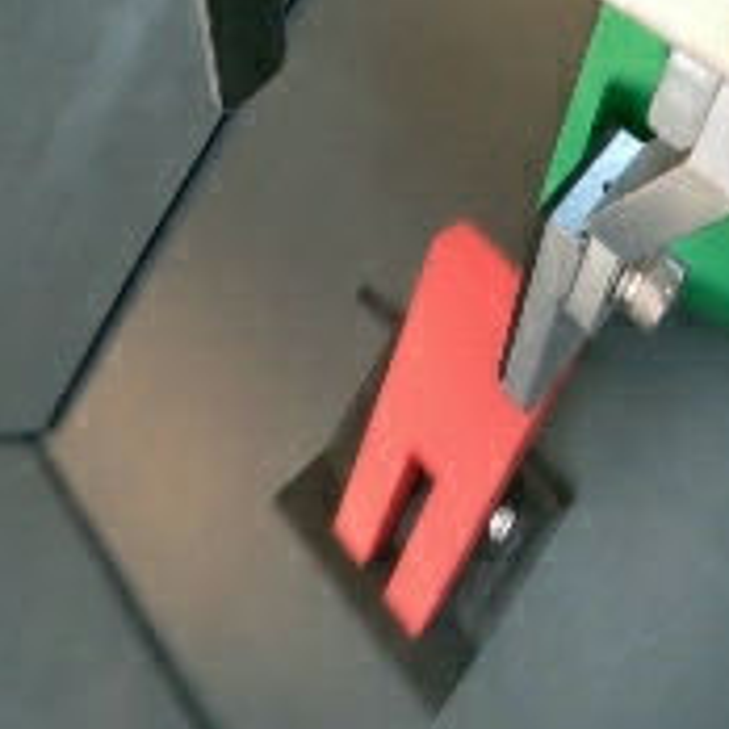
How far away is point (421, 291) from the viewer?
0.907ft

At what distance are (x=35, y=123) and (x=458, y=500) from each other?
1.056 feet

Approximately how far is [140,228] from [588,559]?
32.1 cm

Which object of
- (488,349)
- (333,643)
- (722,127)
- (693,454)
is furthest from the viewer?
(333,643)

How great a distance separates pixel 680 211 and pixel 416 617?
0.272 m

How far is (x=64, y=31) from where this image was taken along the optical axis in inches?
15.66

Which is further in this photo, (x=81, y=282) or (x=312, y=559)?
(x=81, y=282)

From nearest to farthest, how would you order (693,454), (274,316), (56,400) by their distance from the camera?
(693,454)
(274,316)
(56,400)

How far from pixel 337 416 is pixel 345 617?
0.088m

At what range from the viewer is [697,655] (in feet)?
1.062

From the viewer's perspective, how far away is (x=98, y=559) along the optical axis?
0.438 metres

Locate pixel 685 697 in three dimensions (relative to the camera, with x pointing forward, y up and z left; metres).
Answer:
(0.324, -0.121, -0.155)

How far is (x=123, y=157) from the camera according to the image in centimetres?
42.6

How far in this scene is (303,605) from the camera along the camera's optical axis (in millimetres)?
393

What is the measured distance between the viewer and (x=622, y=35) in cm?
31.1

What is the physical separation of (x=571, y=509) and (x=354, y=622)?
13.2cm

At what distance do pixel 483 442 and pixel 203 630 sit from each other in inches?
9.01

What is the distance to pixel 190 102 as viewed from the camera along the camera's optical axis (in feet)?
1.400

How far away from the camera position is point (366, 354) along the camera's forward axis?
393 mm

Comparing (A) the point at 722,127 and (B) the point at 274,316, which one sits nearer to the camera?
(A) the point at 722,127

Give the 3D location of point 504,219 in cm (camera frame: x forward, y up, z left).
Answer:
(37.2, 6.2, -8.0)

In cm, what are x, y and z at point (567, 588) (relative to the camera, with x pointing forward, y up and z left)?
(34.5, -8.7, -10.5)

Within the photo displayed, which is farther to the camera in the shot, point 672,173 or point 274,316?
point 274,316
